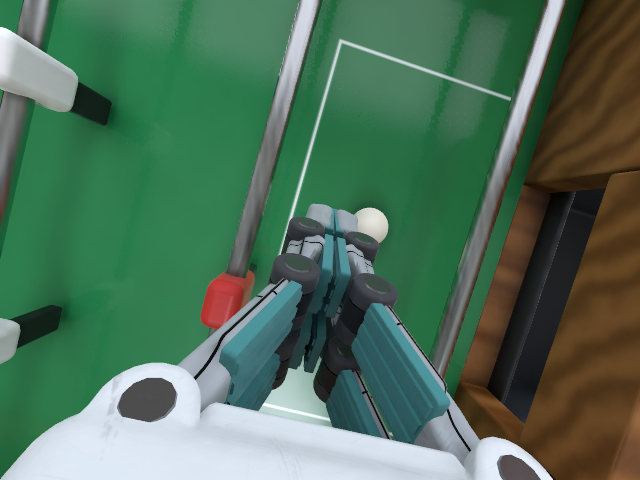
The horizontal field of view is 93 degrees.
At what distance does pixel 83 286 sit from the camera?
0.890 feet

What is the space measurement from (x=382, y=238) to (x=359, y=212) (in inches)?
1.15

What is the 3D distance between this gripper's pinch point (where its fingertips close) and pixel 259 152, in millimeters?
86

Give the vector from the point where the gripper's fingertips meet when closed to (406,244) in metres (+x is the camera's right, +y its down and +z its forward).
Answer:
(0.081, -0.008, 0.139)

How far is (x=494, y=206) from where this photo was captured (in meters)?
0.200

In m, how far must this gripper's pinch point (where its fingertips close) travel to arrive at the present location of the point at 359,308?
0.057

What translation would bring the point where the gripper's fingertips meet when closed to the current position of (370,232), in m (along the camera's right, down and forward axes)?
(0.041, -0.018, 0.102)

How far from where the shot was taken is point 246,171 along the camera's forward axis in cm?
27.2

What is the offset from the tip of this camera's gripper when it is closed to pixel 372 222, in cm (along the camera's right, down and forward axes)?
(4.3, -2.6, 10.2)

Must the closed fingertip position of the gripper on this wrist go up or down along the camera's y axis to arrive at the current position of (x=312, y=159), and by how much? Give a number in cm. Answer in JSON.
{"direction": "up", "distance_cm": 8.4}

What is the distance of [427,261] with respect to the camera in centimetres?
29.0

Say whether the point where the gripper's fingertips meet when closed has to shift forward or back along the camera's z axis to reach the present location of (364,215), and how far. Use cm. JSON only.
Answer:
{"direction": "forward", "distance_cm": 10.5}

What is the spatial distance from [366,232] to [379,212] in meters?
0.022

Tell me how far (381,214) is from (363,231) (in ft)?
0.073

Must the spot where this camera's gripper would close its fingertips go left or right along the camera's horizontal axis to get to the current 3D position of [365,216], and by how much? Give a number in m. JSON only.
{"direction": "right", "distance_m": 0.037}

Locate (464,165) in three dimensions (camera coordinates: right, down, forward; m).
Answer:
(0.134, -0.069, 0.285)

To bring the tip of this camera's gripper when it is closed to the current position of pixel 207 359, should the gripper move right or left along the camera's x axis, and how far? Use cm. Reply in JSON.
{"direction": "left", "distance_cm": 2.3}

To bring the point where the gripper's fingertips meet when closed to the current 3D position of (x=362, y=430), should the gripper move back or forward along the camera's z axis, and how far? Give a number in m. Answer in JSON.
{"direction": "back", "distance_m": 0.063}

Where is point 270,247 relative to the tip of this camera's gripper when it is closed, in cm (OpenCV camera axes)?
(-4.5, -0.5, 13.1)

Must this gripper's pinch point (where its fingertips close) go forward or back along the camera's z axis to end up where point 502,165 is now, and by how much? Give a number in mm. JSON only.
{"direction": "forward", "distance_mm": 50}
